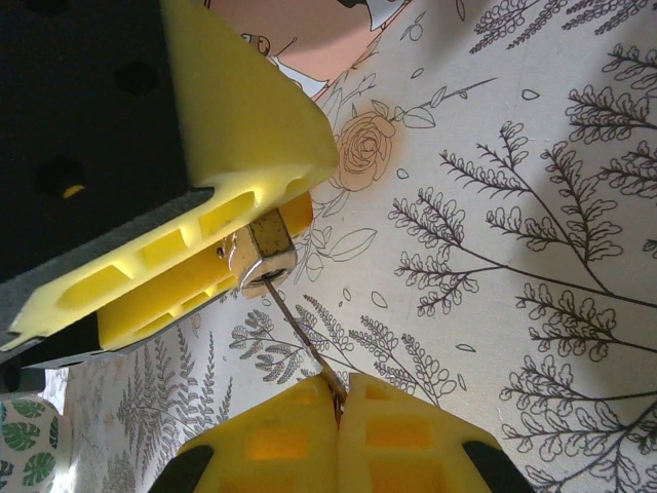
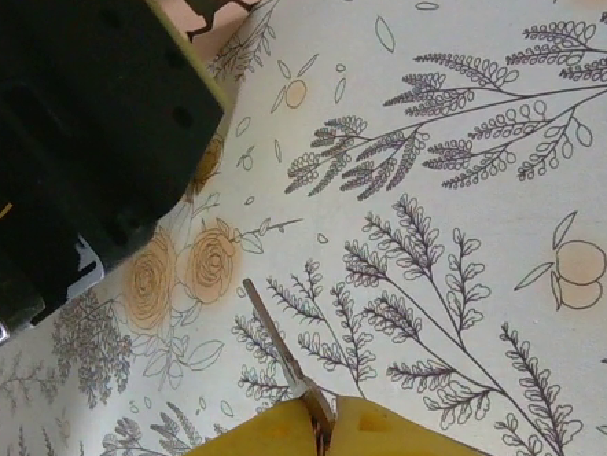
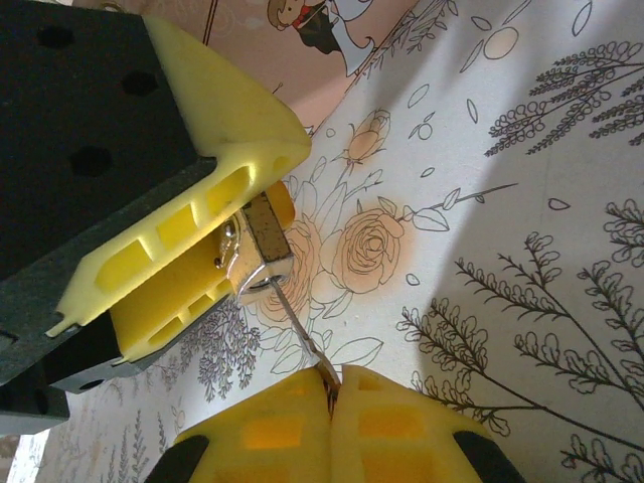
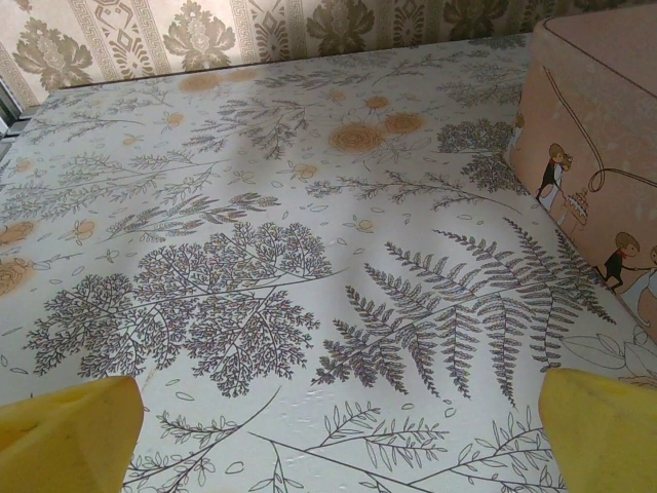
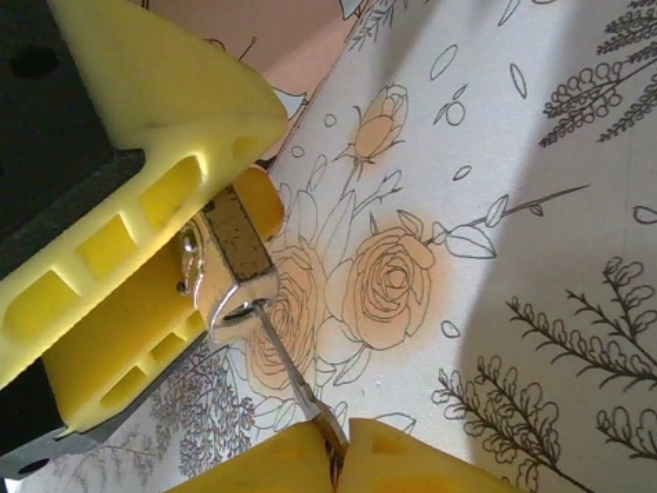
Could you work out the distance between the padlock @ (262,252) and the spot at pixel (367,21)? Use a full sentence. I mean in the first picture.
From the padlock @ (262,252) to the spot at pixel (367,21) it is 9.1 centimeters.
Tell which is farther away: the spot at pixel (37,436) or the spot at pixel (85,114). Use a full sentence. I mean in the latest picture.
Between the spot at pixel (37,436) and the spot at pixel (85,114), the greater distance from the camera belongs to the spot at pixel (37,436).
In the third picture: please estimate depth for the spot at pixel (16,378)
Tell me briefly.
The depth of the spot at pixel (16,378) is 8.3 centimeters.
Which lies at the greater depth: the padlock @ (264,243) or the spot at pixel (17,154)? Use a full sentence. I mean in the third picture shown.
Between the spot at pixel (17,154) and the padlock @ (264,243), the one that lies farther from the camera is the padlock @ (264,243).
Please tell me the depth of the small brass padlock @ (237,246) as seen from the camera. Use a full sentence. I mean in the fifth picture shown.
Along the camera's viewing axis, the small brass padlock @ (237,246) is 9.4 centimeters out.
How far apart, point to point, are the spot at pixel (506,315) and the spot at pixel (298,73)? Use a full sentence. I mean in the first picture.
The vector from the spot at pixel (506,315) to the spot at pixel (298,73) has a length of 10.3 centimeters.
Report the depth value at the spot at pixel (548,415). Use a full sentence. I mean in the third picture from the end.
The camera is separated from the spot at pixel (548,415) by 7.1 centimeters.
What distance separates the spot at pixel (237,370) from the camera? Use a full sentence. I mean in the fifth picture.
The spot at pixel (237,370) is at a depth of 15.9 centimeters.
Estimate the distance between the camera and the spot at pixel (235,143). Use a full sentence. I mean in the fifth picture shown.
From the lens, the spot at pixel (235,143) is about 8.4 centimeters away.
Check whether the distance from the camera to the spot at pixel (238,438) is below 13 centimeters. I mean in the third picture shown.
yes
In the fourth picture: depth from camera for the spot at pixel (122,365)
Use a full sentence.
Along the camera's viewing axis, the spot at pixel (122,365) is 18.5 centimeters out.
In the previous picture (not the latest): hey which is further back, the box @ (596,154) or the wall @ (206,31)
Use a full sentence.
Between the box @ (596,154) and the wall @ (206,31), the more distant from the lens is the wall.
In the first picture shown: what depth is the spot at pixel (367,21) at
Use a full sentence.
The camera sees the spot at pixel (367,21) at a depth of 12.7 centimeters.
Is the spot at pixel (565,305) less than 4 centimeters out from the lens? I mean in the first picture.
no
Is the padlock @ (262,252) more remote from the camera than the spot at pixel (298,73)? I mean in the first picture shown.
no
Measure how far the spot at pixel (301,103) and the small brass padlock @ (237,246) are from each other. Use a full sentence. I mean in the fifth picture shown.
The 3D distance between the spot at pixel (301,103) and the small brass padlock @ (237,246) comes to 7.8 centimeters.
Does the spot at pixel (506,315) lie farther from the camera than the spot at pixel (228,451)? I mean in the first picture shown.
yes
